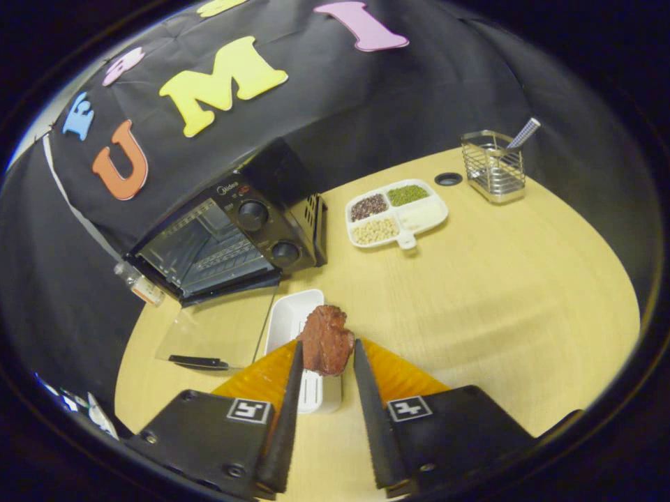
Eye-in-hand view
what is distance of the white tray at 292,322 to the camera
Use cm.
roughly 25.8 cm
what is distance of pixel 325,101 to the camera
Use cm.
roughly 45.4 cm
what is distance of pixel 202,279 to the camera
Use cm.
roughly 40.7 cm
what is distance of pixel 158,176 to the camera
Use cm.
roughly 52.5 cm
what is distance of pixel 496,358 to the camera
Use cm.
roughly 14.3 cm
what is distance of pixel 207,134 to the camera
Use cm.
roughly 47.8 cm
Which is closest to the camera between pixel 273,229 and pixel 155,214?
pixel 273,229
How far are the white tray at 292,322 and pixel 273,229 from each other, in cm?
roughly 13.4 cm
